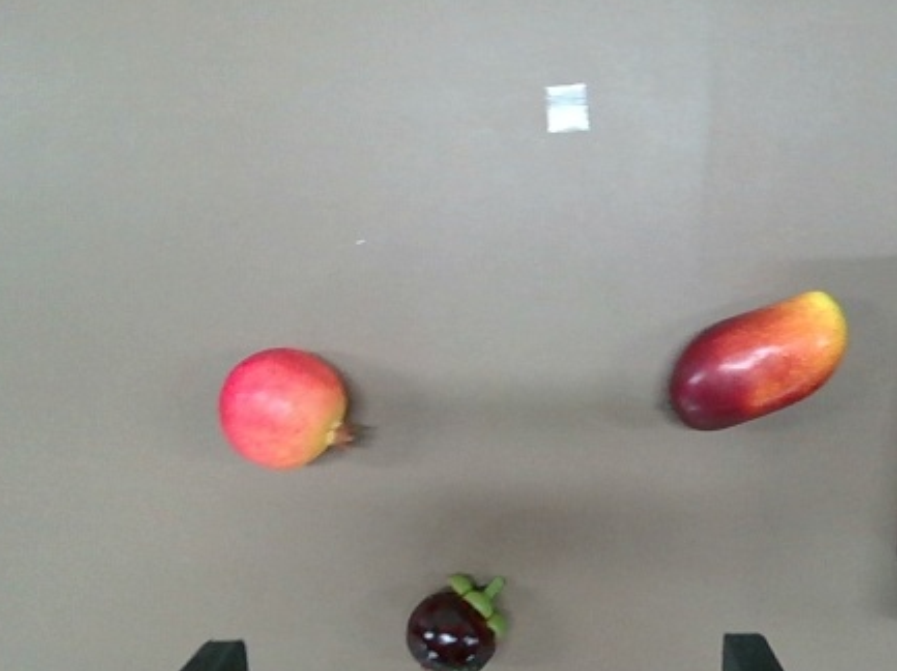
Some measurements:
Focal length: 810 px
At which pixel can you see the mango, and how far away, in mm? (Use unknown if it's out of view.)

[757, 361], 485 mm

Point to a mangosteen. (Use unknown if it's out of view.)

[454, 628]

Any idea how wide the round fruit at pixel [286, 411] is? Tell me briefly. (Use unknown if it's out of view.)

81 mm wide.

